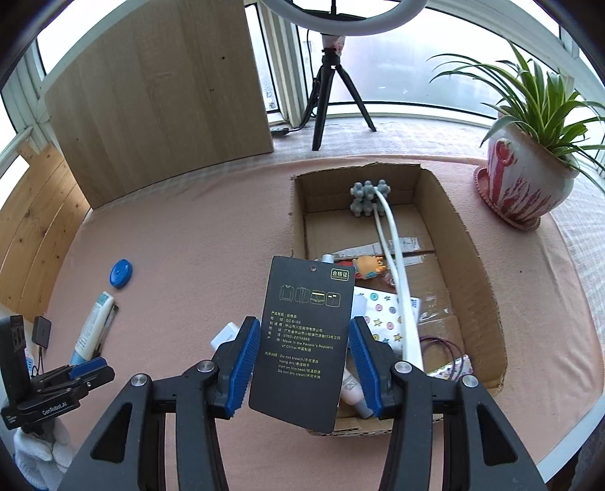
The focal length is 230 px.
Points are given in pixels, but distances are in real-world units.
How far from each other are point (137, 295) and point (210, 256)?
5.16 inches

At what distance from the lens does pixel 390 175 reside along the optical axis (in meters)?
0.254

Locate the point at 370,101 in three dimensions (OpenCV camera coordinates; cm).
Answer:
(15.8, -37.9, 44.2)

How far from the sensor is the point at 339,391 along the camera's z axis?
114mm

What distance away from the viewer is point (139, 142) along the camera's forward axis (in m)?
0.344

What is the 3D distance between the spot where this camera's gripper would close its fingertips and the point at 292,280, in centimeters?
2.7

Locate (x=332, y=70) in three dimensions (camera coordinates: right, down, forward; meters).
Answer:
(0.048, -0.319, 0.288)

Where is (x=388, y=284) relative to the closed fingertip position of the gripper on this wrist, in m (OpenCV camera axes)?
(0.086, -0.013, 0.101)

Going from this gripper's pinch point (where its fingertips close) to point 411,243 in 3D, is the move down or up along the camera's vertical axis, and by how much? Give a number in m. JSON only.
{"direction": "up", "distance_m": 0.058}

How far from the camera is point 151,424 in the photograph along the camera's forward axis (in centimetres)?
4.9

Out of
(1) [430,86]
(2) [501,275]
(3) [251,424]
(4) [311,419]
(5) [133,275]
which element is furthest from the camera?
(1) [430,86]

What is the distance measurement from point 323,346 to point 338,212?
0.669 feet

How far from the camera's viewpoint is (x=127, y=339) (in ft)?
0.782

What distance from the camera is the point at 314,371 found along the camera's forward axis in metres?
0.120

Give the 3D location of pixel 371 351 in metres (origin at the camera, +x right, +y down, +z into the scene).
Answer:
(0.027, 0.036, 0.085)

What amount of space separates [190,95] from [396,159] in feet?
1.246

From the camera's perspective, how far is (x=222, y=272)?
0.273 metres

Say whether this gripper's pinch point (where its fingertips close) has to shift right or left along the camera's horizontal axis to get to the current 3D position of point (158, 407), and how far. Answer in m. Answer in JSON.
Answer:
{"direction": "left", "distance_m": 0.054}

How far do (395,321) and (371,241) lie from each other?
10.7 centimetres

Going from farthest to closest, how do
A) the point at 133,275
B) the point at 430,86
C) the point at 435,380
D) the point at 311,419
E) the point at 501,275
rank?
the point at 430,86 > the point at 133,275 > the point at 501,275 > the point at 311,419 > the point at 435,380

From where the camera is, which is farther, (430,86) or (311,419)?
(430,86)

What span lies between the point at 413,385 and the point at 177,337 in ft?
0.841

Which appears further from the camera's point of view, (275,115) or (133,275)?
(275,115)

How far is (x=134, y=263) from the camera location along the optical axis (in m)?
0.305

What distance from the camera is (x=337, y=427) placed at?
133mm

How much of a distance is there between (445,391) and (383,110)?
56.4 cm

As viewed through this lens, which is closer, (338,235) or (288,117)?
(338,235)
